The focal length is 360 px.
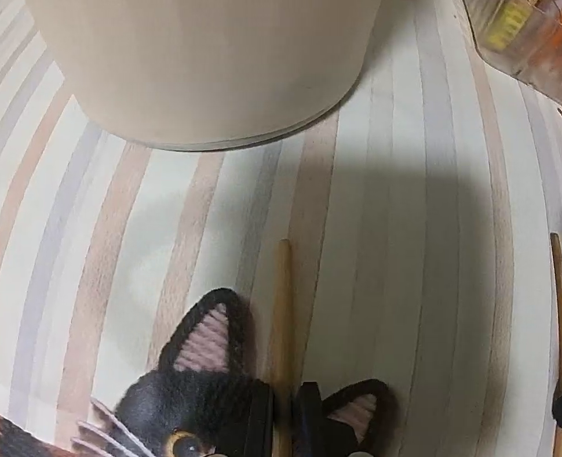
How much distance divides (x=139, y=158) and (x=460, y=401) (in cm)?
18.7

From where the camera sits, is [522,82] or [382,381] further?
[522,82]

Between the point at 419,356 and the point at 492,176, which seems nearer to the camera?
the point at 419,356

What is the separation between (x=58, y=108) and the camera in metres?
0.168

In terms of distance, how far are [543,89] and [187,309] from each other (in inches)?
11.01

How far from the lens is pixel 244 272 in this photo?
146 millimetres

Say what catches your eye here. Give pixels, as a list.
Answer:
- beige container (194, 21)

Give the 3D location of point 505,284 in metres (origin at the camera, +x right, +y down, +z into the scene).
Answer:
(0.111, 0.023, 0.150)

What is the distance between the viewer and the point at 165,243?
0.486 ft

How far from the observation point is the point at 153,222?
0.150m

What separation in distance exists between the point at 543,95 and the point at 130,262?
0.287 meters

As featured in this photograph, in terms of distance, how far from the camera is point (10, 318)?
0.134m

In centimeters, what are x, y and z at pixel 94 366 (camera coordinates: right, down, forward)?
(-8.2, 5.7, 13.1)

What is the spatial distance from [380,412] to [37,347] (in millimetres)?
159

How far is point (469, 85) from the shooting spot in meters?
0.187

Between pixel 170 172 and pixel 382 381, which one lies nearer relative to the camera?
pixel 382 381

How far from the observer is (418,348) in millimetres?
139

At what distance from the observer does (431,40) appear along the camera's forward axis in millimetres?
197
